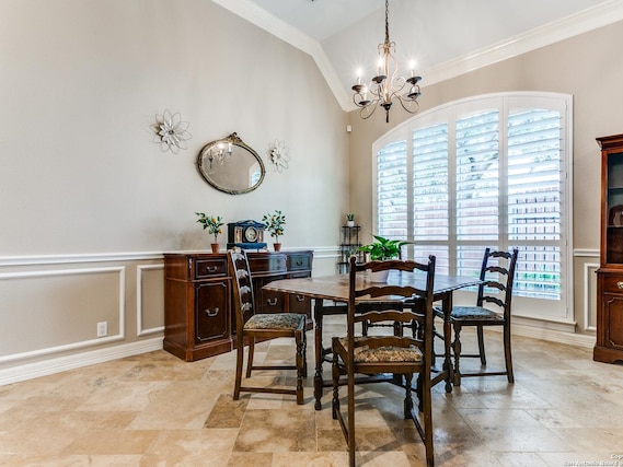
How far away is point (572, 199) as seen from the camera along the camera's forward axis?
3.50m

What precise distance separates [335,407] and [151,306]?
2.19 meters

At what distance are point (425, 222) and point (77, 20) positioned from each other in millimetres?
4268

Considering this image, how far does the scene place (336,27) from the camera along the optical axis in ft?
15.2

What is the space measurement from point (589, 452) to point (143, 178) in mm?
3804

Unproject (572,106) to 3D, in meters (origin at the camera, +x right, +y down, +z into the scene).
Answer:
(2.66, -1.30, 3.51)

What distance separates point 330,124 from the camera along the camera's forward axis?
5.27 m

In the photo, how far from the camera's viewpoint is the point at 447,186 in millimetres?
4338

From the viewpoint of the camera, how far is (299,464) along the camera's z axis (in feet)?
5.46

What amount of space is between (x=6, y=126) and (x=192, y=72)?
69.2 inches

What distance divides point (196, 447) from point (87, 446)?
0.58 metres

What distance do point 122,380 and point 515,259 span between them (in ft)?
10.5

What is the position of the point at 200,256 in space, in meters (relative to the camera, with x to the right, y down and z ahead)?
(-1.01, 0.21, 3.07)

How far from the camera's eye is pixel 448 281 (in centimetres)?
248

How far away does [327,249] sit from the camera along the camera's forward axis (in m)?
5.21

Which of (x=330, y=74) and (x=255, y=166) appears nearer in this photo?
(x=255, y=166)

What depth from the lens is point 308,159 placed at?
4.93 metres

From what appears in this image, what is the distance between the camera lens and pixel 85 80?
293 cm

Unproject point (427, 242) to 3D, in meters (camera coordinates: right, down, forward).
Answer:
(1.55, 0.12, 4.55)

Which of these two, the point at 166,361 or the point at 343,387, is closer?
the point at 343,387

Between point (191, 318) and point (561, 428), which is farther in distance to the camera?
point (191, 318)

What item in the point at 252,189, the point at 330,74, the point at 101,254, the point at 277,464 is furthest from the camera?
the point at 330,74

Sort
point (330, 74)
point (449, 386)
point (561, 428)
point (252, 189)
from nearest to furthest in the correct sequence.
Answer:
1. point (561, 428)
2. point (449, 386)
3. point (252, 189)
4. point (330, 74)
